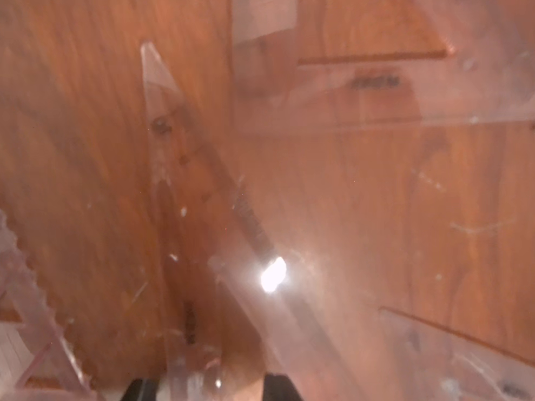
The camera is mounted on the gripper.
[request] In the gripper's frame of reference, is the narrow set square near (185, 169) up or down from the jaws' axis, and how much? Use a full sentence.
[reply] The TCP, moving up or down in gripper coordinates to center on the narrow set square near (185, 169), needs to go 4.8cm up.
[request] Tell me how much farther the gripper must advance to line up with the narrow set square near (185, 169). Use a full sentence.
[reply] In the gripper's forward direction, the gap from the tips to the narrow set square near (185, 169) measures 2.1cm.
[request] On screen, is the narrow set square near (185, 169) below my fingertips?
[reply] No.
